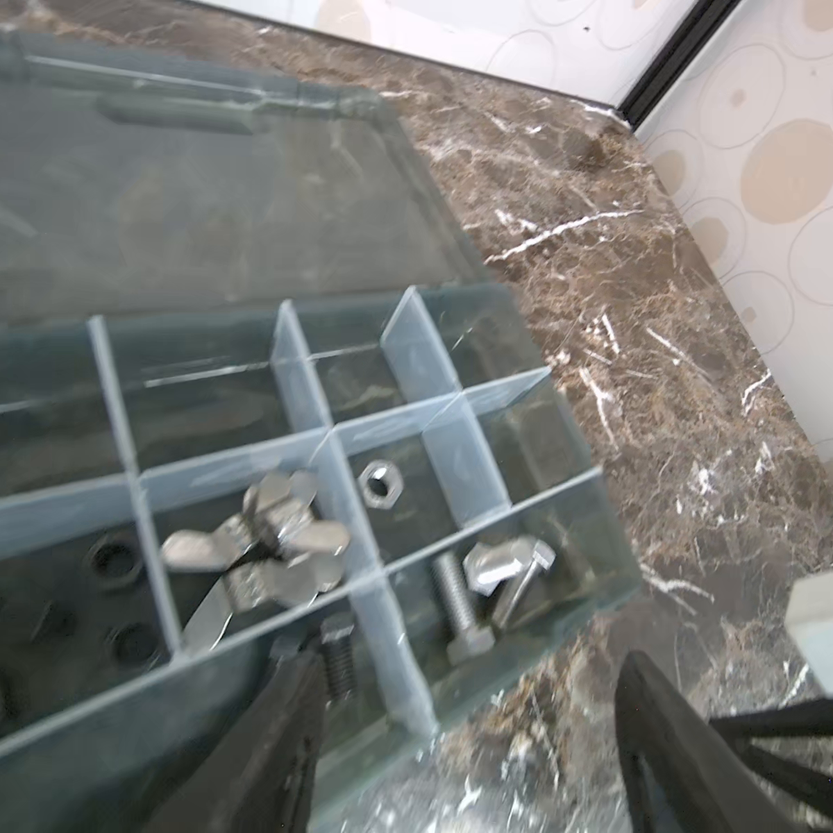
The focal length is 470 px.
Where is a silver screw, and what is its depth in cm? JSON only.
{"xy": [471, 643], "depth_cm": 23.1}
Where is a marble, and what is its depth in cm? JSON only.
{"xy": [735, 516], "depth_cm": 40.8}
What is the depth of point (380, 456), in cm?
27.5
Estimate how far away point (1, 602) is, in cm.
17.9
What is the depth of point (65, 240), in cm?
24.2
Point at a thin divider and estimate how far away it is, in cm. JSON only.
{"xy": [157, 577], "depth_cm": 16.0}
